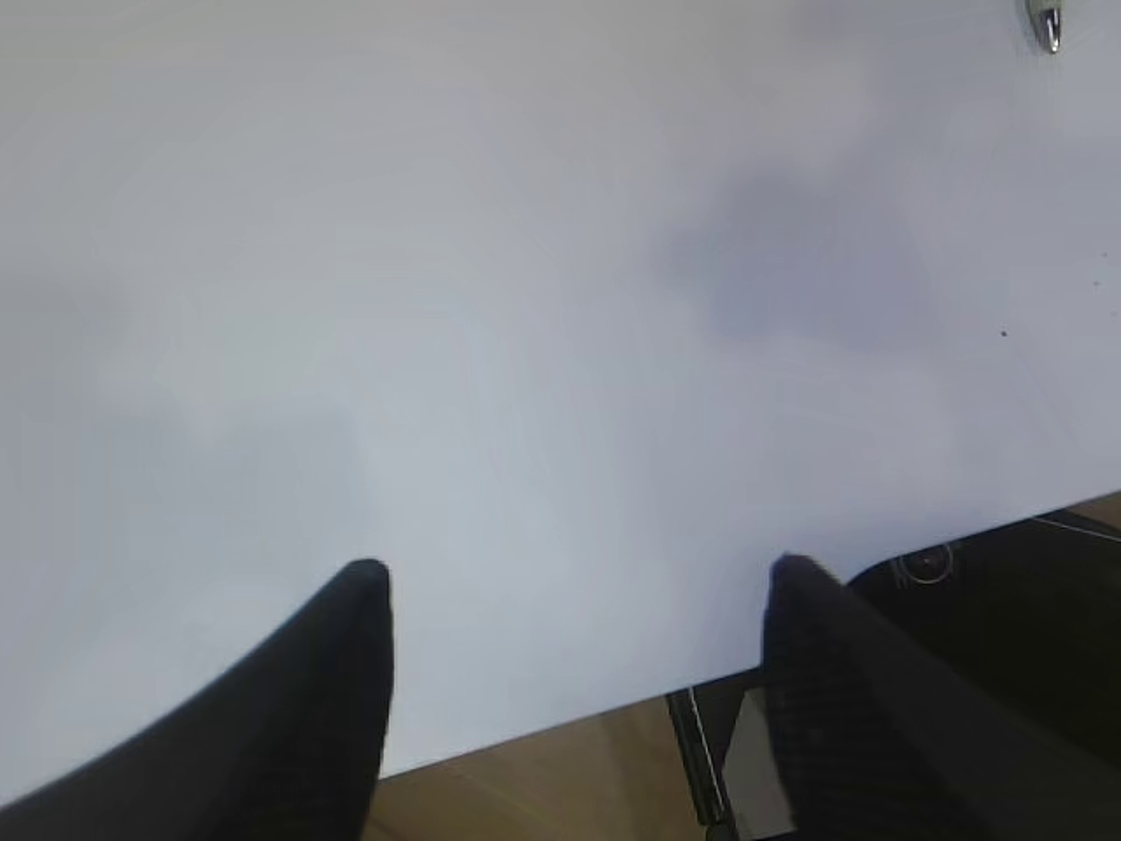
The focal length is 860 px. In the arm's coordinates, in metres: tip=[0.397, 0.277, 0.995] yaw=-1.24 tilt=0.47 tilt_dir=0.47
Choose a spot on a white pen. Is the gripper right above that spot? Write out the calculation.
White pen: at (1048, 39)
Where the gripper would land: (606, 527)
Error right in the picture ≈ 0.174 m
Error up in the picture ≈ 0.195 m
Picture right, in the arm's axes = (cos(yaw), sin(yaw)) = (cos(-1.24), sin(-1.24)) = (0.325, -0.946)
Picture up, in the arm's axes = (-sin(yaw), cos(yaw)) = (0.946, 0.325)
Move = error right × picture right + error up × picture up = 0.174 × (0.325, -0.946) + 0.195 × (0.946, 0.325) = (0.241, -0.101) m
Goal = tip + move = (0.397, 0.277) + (0.241, -0.101) = (0.638, 0.176) m
Distance to move = √(0.241² + (-0.101)²) = 0.261 m
Lined up (within 0.02 m)? 0.261 ≥ 0.02, so no
